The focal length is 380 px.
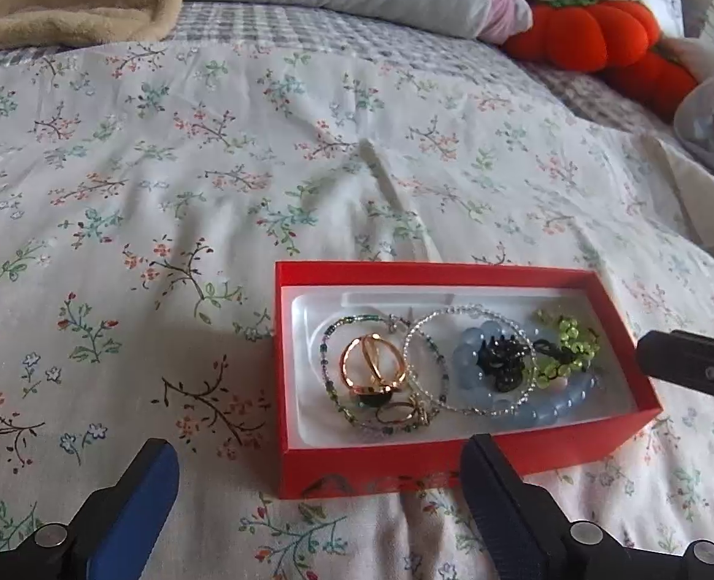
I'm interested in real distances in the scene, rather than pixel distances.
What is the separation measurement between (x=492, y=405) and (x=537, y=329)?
5.5cm

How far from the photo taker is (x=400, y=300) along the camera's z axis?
0.22 m

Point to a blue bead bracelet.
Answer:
(561, 403)

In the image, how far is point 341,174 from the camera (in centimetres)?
36.2

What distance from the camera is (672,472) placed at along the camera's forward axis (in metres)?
0.22

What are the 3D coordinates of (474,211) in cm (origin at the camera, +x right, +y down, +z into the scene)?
(9.3, -6.3, 34.7)

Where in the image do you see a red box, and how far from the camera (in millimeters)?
[383, 471], 166 millimeters

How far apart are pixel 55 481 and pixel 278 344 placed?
12.0 cm

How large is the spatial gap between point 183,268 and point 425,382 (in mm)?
152

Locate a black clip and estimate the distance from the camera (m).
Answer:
(503, 360), 0.197 m

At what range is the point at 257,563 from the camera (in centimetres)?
16.0

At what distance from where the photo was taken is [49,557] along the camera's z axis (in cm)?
5.3

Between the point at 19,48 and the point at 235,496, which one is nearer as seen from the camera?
the point at 235,496

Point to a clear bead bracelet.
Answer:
[469, 311]

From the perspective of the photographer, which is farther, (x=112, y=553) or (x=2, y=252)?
(x=2, y=252)

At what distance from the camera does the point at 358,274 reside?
0.21m

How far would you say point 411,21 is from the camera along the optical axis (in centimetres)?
67.1

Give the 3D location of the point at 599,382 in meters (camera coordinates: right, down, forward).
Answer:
(0.124, 0.045, 0.202)

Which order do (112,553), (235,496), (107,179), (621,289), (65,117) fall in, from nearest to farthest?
(112,553) < (235,496) < (107,179) < (621,289) < (65,117)

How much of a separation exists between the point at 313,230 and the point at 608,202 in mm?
378

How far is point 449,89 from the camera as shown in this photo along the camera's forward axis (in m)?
0.46
